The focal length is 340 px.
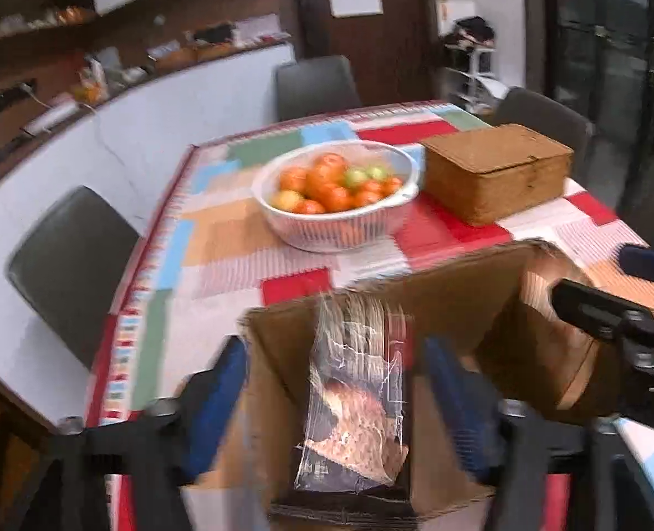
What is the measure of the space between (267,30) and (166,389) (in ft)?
6.465

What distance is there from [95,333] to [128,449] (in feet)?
2.434

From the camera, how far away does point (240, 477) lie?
0.872ft

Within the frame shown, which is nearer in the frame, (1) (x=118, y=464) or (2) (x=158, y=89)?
(1) (x=118, y=464)

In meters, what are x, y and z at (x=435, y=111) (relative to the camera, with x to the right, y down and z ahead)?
(0.337, -0.479, 0.943)

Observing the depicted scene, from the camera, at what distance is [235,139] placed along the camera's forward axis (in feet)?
3.204

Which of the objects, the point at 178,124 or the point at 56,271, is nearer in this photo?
the point at 56,271

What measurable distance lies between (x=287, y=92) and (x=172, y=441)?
5.275 ft

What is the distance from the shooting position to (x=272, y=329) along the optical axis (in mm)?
227

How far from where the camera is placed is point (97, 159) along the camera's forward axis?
3.716ft

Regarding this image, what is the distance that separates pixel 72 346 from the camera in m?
0.559

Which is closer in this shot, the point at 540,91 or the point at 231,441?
the point at 231,441

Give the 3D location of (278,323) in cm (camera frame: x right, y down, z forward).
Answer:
(-3.2, 3.8, 22.4)

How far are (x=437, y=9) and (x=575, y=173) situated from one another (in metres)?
1.812

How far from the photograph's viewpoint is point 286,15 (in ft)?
5.260

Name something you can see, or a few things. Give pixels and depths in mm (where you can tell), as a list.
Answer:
- dark cracker pack [358,410]
- cardboard box [458,305]: 252 mm

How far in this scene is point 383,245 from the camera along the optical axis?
0.483m

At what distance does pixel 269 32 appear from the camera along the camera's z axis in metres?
1.619
